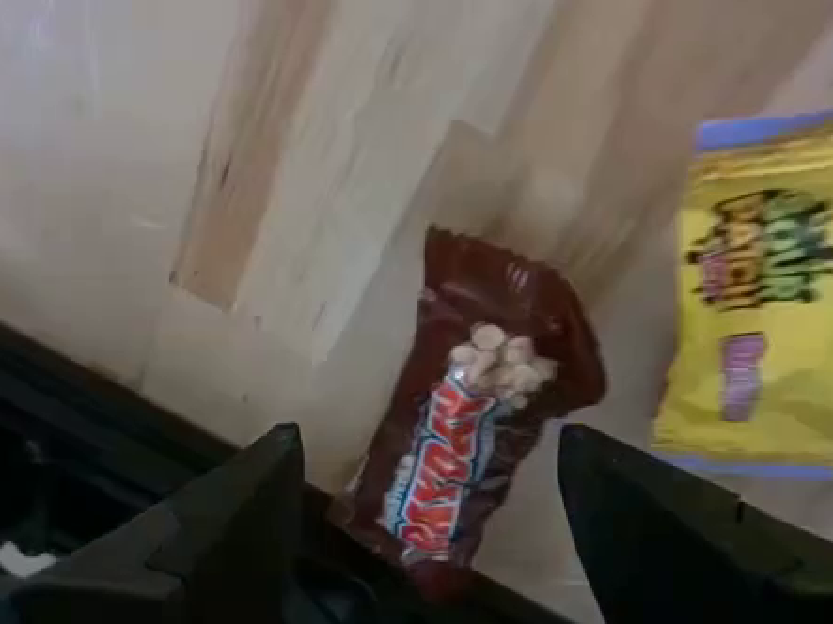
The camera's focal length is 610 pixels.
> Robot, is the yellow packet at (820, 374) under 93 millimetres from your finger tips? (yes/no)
yes
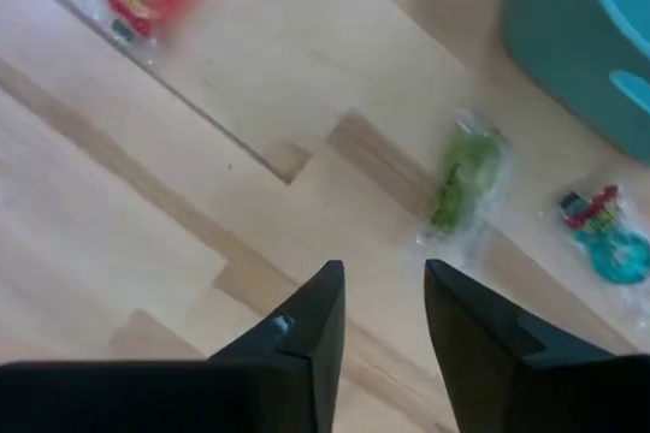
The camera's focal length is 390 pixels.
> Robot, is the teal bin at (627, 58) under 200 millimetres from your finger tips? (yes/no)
yes
